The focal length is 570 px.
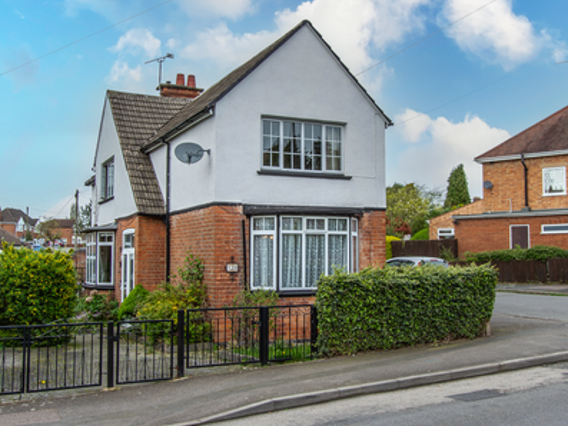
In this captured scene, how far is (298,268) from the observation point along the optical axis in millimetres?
13757

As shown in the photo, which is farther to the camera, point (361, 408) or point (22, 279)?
point (22, 279)

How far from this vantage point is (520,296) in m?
23.5

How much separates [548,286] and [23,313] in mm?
23212

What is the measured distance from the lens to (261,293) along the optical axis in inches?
507

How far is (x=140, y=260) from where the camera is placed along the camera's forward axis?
15.8 meters

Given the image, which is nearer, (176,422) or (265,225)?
(176,422)

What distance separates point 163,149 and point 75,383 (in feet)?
29.7

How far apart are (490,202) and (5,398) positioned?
33.1 meters

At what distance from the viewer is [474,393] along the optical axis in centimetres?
805

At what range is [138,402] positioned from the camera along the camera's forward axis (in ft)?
25.7

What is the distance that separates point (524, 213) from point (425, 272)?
24066 mm

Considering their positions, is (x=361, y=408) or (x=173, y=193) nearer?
(x=361, y=408)

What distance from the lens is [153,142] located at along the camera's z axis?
16721 millimetres

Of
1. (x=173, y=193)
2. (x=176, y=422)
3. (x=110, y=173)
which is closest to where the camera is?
(x=176, y=422)

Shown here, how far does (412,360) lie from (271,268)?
457 cm

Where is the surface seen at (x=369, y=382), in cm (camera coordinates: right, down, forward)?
(130, 257, 853)

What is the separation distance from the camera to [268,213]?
44.5ft

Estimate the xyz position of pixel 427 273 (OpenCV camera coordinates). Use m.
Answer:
(2.95, 1.26, 11.80)

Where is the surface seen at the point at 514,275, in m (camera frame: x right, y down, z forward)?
(11.69, 3.18, 29.10)

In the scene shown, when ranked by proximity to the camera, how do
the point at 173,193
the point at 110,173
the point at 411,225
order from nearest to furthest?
the point at 173,193
the point at 110,173
the point at 411,225

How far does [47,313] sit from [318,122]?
26.3ft

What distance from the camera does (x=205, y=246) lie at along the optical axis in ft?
44.7
